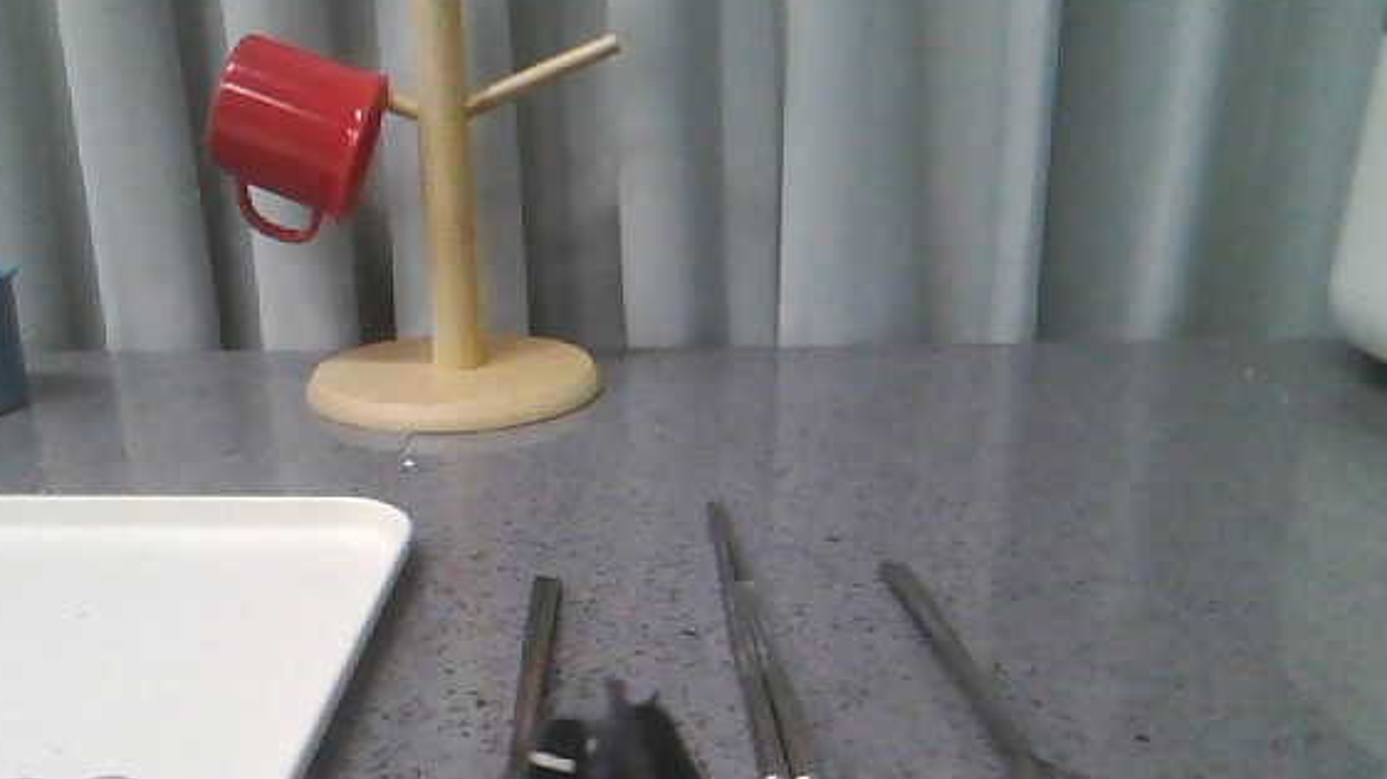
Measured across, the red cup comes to 74 mm.
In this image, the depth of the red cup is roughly 566 mm.
